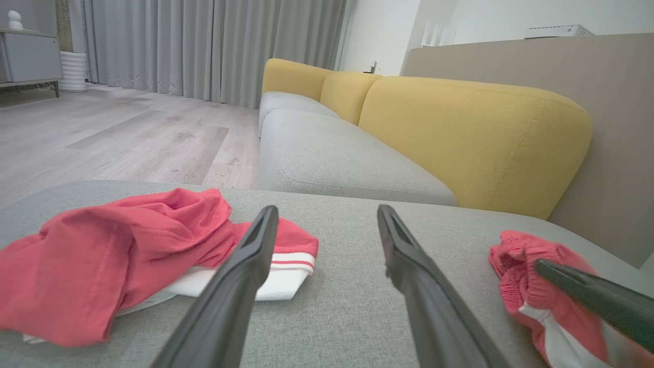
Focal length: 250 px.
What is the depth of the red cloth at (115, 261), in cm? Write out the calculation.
True size ~ 7.7 cm
Edges: (82, 208), (140, 301)
Size in the image = sqrt((140 - 82)**2 + (301 - 208)**2) = 110 px
Depth = focal length * true size / size in the image = 250 * 7.7 / 110 = 17.5 cm
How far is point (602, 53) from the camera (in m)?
0.721
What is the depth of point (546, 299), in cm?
20.2
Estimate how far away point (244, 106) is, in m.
3.414
